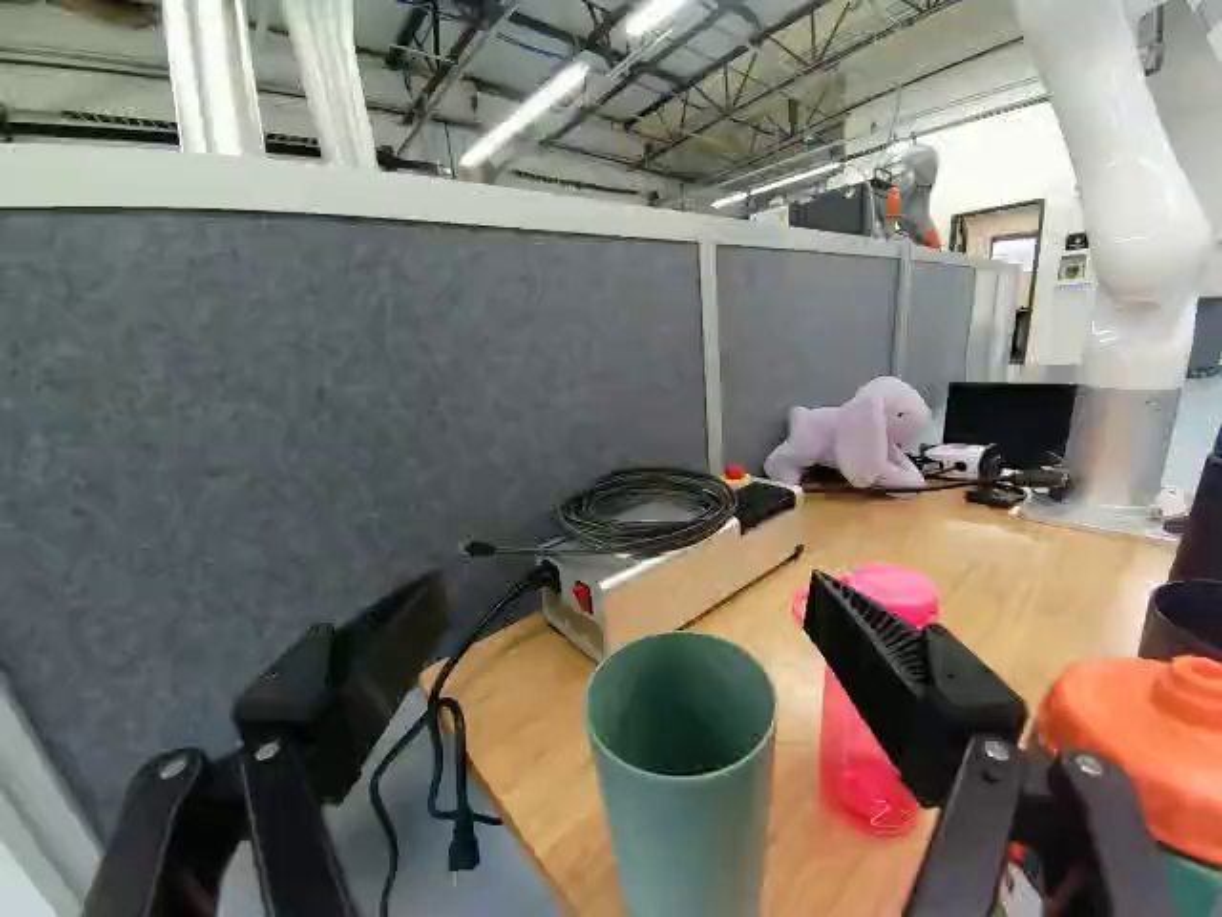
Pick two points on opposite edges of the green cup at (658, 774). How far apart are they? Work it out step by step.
Actual span: about 6.9 cm
Edges: (598, 774), (770, 774)
Span in pixels = 770 - 598 = 172 px
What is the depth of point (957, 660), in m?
0.119
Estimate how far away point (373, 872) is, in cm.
47.2
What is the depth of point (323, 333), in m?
0.407
